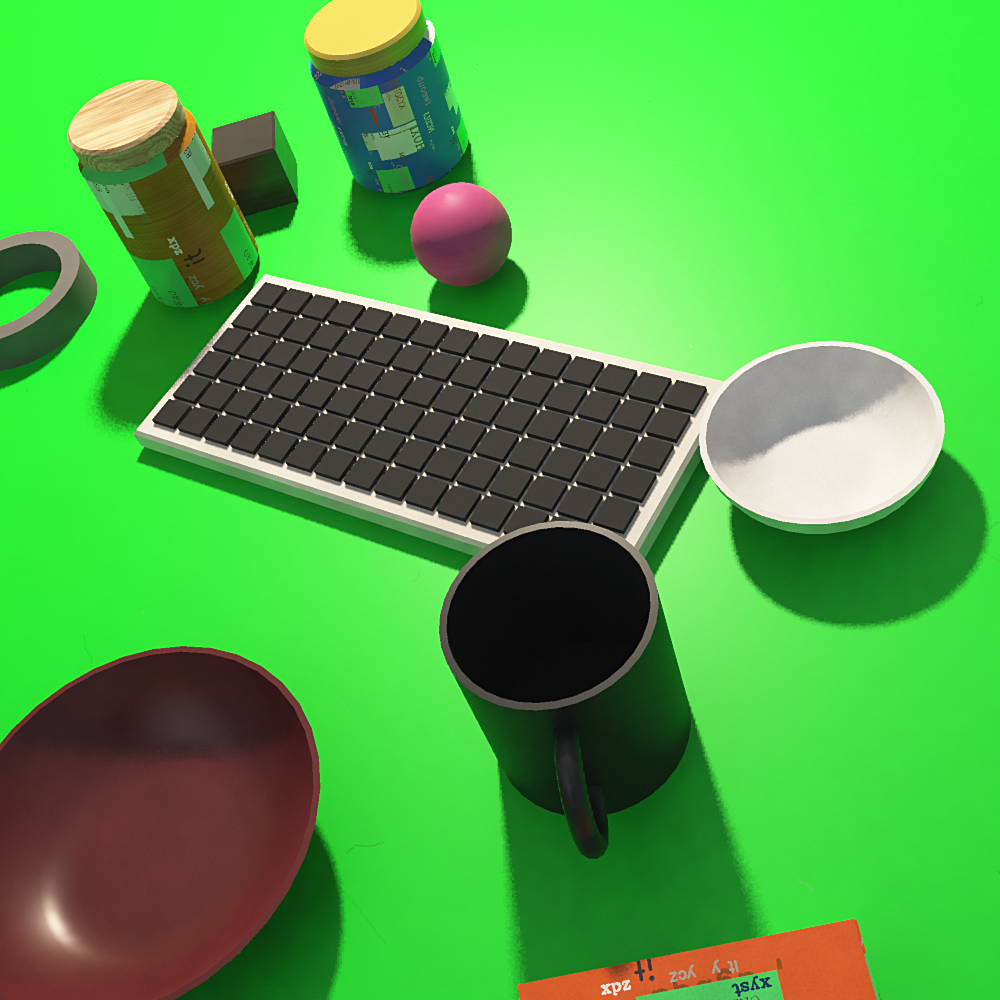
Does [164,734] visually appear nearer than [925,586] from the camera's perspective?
No

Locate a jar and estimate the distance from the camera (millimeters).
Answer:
[163,193], 756 millimeters

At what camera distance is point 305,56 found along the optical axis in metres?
0.972

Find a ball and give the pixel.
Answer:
(461, 234)

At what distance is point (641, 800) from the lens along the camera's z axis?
0.557 metres

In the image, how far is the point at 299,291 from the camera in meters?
0.785

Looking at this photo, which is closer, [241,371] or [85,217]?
[241,371]

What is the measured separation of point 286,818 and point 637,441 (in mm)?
240

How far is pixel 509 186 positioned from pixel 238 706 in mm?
374

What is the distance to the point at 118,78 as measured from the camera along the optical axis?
1017mm

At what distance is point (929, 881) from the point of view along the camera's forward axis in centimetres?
50.9

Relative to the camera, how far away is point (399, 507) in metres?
0.669

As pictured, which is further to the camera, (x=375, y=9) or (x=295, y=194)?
(x=295, y=194)

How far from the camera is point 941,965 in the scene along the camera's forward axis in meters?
0.490

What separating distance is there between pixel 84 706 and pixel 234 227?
1.030 ft

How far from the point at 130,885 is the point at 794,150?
528 mm

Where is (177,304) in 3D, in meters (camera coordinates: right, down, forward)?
(-0.193, -0.117, 0.819)

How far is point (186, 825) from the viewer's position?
1.964 ft

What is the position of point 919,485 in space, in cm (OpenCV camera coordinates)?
(17.9, -0.6, 58.4)
